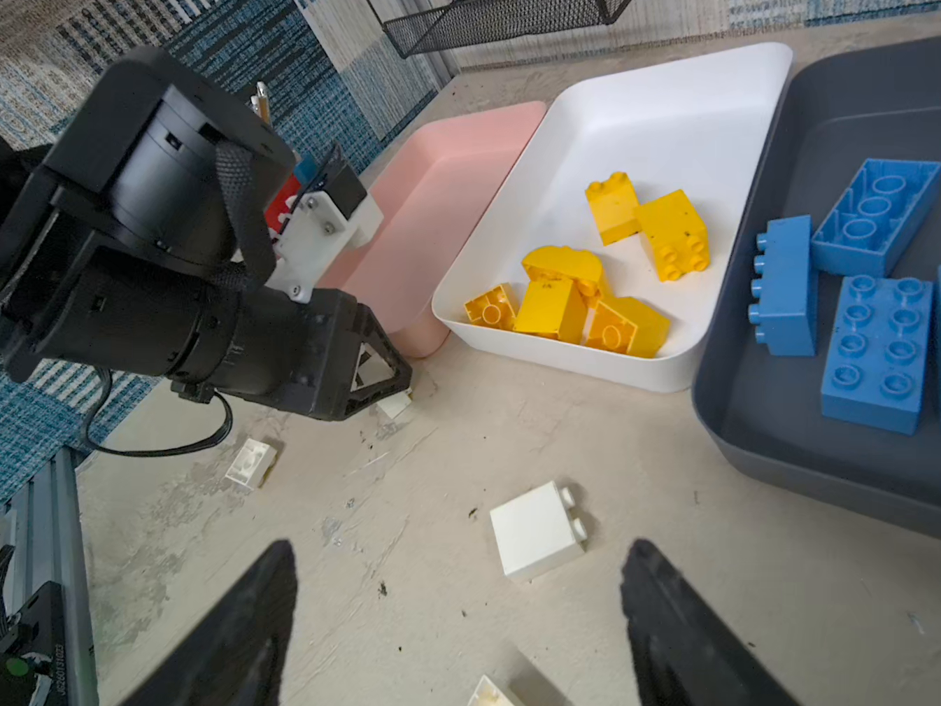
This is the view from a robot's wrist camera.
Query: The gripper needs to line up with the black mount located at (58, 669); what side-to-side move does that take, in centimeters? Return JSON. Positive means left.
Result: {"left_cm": 29.2}
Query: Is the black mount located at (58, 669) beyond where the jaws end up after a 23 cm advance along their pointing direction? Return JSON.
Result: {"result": false}
